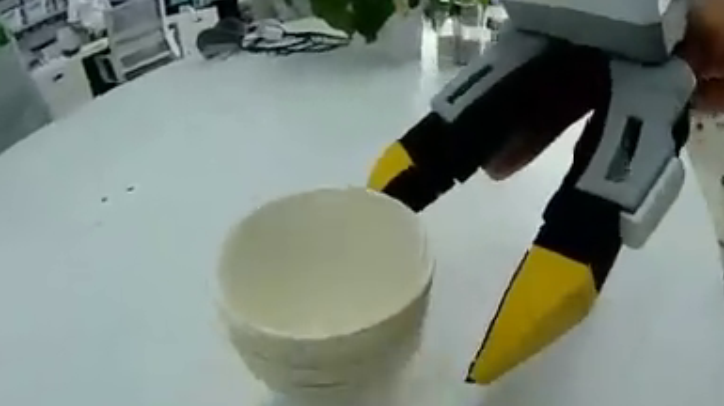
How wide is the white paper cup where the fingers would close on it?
~6.5 cm

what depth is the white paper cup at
~13.4 cm

